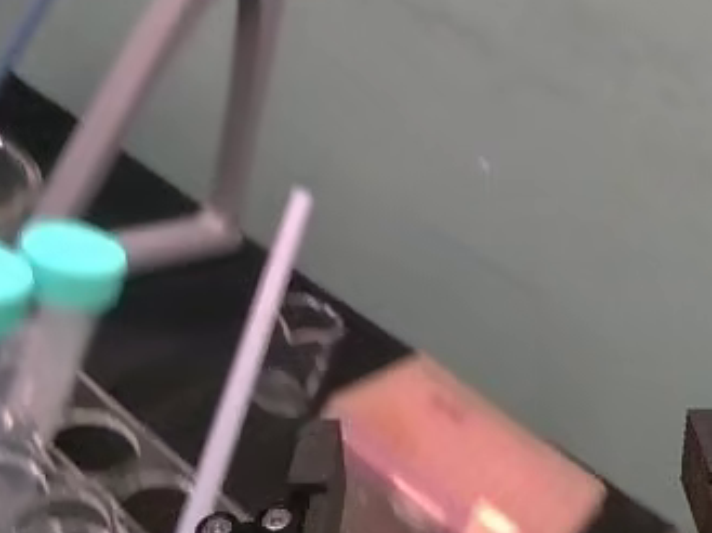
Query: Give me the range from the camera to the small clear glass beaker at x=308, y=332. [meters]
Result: 0.464 m
